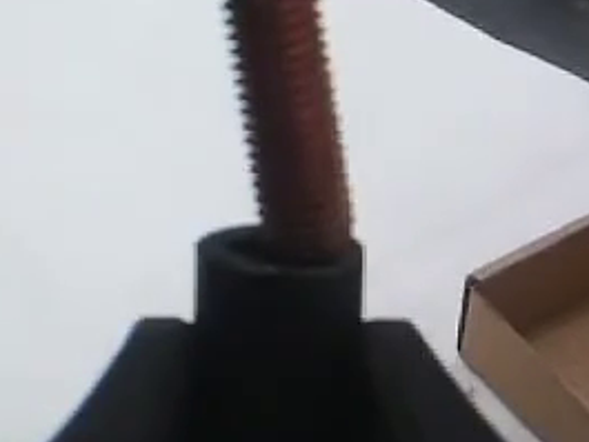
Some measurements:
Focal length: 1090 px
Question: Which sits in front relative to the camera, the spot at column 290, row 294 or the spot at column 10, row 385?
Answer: The spot at column 290, row 294

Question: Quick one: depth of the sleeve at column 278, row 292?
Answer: ~4.1 inches

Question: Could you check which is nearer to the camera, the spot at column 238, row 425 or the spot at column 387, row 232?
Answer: The spot at column 238, row 425

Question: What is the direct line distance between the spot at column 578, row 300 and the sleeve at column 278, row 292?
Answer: ~14.4 inches

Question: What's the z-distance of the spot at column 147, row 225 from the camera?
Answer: ~19.1 inches

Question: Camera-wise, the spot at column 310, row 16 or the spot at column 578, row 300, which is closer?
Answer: The spot at column 310, row 16

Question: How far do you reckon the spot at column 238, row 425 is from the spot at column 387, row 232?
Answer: ~15.1 inches

